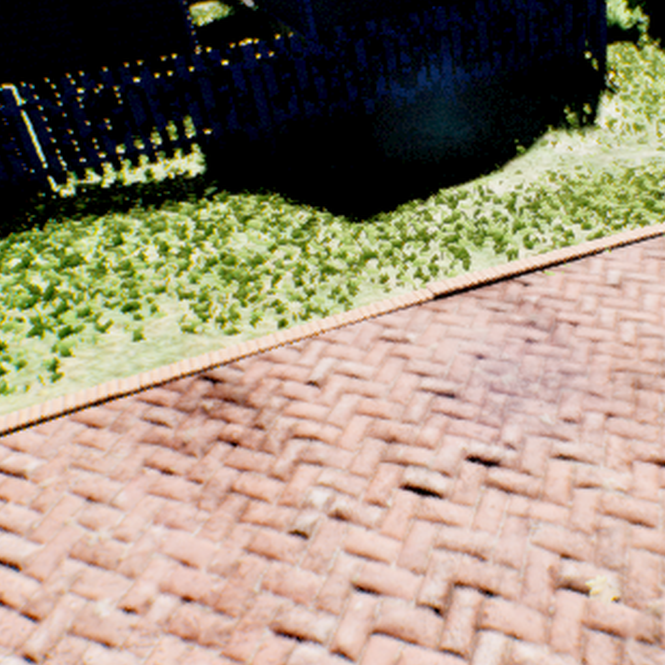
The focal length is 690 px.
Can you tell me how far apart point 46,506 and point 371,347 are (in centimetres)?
228

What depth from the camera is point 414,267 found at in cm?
659

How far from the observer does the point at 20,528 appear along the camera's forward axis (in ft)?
15.2

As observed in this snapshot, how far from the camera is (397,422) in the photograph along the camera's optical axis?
4.72 meters

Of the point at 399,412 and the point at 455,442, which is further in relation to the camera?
the point at 399,412

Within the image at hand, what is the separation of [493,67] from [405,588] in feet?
26.3

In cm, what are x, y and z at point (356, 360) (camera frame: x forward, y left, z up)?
(537, -21, -19)

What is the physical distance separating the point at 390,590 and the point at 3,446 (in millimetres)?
2971

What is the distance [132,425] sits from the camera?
5.23 meters

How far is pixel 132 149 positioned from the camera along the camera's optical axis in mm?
8922

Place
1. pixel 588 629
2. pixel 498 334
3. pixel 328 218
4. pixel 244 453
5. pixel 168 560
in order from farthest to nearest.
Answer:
pixel 328 218, pixel 498 334, pixel 244 453, pixel 168 560, pixel 588 629

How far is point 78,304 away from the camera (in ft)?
22.0

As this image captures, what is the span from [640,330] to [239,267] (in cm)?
376

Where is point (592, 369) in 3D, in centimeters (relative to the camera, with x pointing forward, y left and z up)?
(485, -190, -27)

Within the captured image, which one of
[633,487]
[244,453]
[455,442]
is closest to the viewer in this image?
[633,487]

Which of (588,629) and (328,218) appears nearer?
(588,629)

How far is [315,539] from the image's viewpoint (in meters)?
4.09

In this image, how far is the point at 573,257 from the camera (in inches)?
243

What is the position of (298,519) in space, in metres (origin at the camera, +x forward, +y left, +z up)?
(4.23, 0.15, -1.03)

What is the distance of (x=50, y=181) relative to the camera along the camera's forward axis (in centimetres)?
891

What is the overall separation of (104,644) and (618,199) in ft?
20.7

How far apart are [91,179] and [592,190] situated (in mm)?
6248

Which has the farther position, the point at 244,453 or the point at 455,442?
the point at 244,453
